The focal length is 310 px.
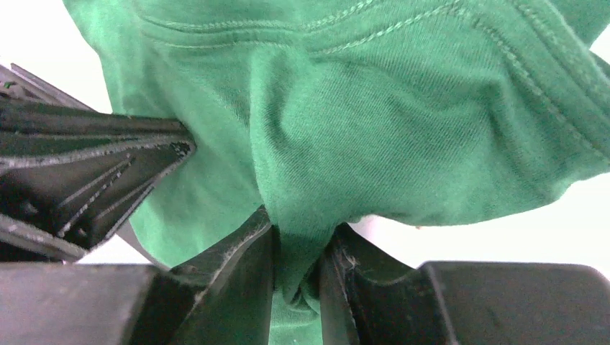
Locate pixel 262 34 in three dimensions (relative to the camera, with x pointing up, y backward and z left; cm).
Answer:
(5.6, -12.7, 1.6)

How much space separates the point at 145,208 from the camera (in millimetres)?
250

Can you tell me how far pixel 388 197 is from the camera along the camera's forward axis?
10.9cm

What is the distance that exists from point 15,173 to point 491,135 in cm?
18.8

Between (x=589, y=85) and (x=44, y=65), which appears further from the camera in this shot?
(x=44, y=65)

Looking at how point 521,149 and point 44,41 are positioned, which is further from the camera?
point 44,41

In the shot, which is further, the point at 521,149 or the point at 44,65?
the point at 44,65

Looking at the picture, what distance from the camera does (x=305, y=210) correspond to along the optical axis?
0.106 m

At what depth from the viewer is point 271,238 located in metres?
0.098

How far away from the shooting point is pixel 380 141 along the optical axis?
0.106 meters

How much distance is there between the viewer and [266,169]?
0.368 feet

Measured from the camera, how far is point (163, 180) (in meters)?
0.218

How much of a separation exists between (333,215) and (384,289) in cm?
7.7

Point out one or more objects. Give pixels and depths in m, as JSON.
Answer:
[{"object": "green garment", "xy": [374, 108], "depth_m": 0.105}]

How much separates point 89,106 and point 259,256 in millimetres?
281

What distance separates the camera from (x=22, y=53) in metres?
0.321

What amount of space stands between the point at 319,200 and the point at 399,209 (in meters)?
0.030

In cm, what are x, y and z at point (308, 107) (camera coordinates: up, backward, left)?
(2.3, -11.1, -0.2)
